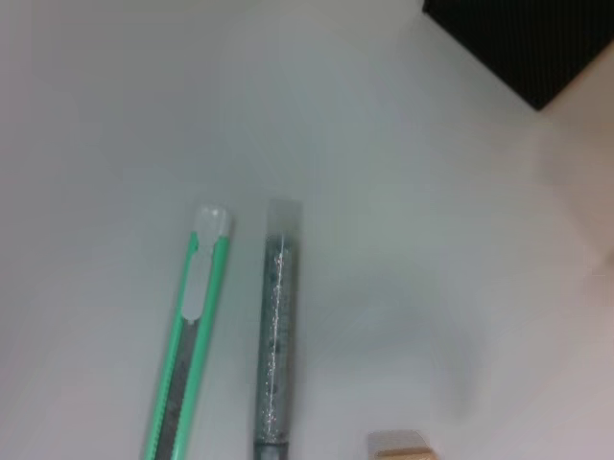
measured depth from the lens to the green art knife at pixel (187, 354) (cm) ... 23.5
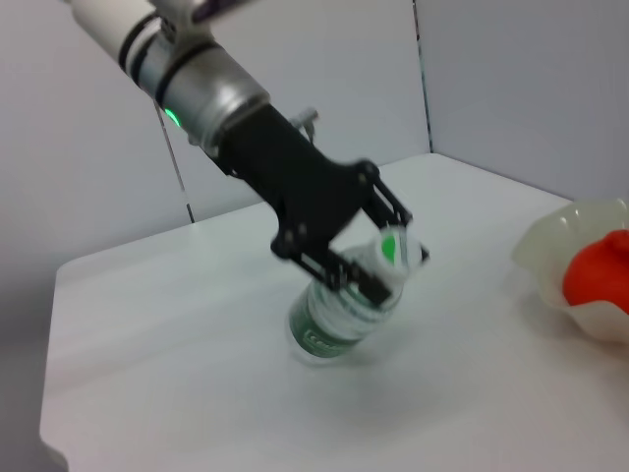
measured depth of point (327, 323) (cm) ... 42.1
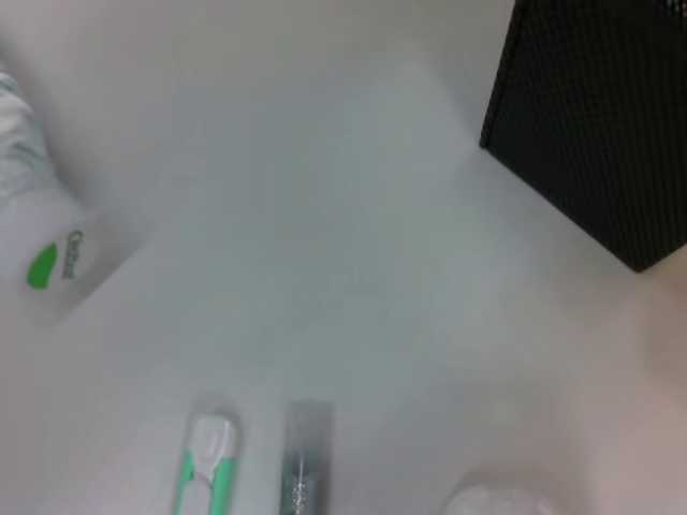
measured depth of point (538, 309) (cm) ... 21.9
